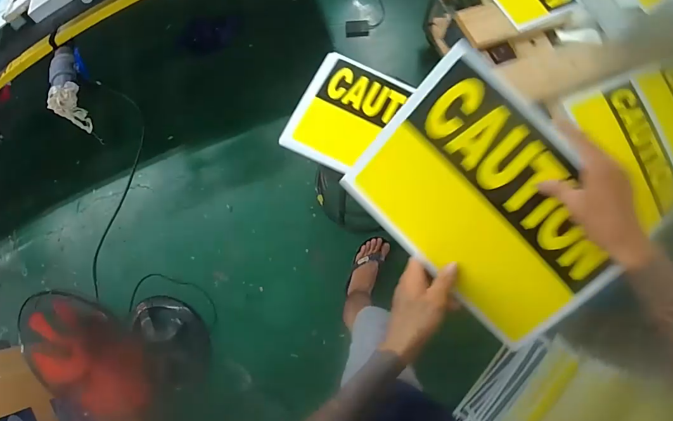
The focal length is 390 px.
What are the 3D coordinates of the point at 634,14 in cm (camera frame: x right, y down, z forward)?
(67.5, -46.1, 62.0)

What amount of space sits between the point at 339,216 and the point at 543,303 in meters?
1.06

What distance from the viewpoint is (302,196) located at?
5.053 ft

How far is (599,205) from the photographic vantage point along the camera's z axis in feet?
1.09

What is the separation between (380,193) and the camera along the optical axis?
0.53 metres

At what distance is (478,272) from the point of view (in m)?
0.48

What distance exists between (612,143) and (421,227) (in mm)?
511

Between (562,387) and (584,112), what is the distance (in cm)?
68.6

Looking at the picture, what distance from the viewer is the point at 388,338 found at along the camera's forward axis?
1.442 ft

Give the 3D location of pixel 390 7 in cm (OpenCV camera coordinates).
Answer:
(22.3, -92.8, 159.7)

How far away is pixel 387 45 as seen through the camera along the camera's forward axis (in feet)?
5.29

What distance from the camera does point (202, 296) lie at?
1506 millimetres

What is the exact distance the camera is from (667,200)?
2.136 ft

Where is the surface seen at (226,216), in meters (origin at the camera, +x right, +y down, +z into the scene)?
(-0.451, 0.025, 1.545)

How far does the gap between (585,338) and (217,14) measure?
197.5 cm

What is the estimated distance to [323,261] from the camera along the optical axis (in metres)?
1.50
